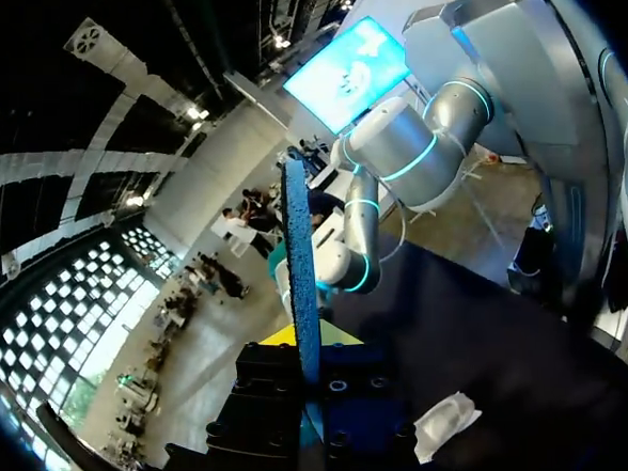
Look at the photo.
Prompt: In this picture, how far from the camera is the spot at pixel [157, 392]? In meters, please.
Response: 4.825 m

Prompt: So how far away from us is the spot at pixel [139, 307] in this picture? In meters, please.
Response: 6.123 m

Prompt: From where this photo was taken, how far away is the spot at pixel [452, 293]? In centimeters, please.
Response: 58.2 cm

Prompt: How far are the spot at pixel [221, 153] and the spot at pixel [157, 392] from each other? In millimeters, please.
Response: 8618 mm

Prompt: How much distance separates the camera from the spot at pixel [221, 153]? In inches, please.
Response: 269.4 in

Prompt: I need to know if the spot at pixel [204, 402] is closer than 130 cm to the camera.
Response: No

